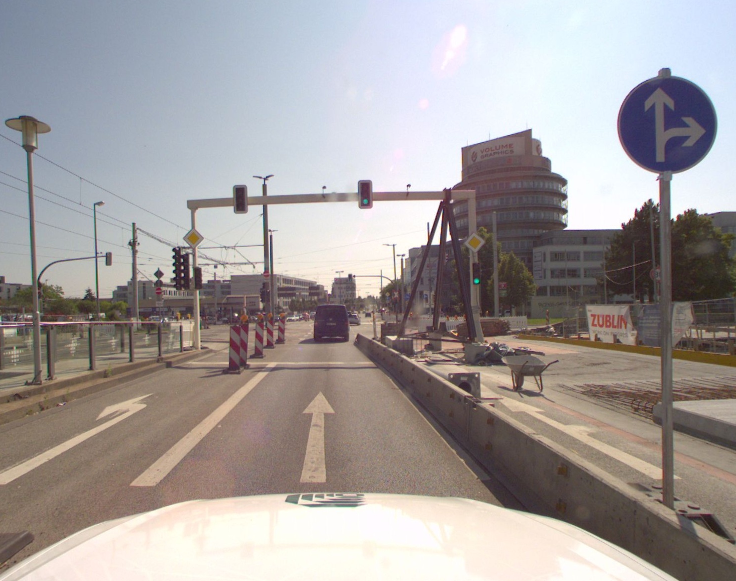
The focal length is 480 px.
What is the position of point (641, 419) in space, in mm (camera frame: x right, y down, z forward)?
(3892, 1859, 7366)

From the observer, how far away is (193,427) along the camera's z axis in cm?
610

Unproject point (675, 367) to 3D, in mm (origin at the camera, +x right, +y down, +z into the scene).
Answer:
(7341, 1886, 12482)

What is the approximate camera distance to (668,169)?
3220 mm

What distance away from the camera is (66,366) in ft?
34.4

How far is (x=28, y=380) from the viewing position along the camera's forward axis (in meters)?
8.07

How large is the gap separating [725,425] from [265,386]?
7.42 meters

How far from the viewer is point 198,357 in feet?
52.1

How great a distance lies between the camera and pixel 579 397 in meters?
9.19

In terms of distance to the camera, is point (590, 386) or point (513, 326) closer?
point (590, 386)

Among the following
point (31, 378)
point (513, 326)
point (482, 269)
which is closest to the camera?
point (31, 378)

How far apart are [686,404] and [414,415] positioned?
367cm

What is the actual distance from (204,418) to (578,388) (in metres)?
7.39

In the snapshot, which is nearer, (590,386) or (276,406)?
(276,406)

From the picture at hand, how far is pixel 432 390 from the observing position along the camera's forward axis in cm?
760

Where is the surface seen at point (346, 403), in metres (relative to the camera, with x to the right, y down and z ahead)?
(-0.40, 1.86, 7.98)

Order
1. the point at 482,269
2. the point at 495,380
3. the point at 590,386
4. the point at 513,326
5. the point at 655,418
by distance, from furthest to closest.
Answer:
the point at 482,269, the point at 513,326, the point at 495,380, the point at 590,386, the point at 655,418

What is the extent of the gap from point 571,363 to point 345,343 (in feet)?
38.3

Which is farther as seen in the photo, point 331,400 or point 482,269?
point 482,269

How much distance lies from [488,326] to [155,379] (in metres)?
23.9

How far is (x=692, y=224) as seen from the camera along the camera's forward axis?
243 feet

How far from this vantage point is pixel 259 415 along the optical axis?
6.97 m

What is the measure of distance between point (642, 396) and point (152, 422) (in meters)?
7.58
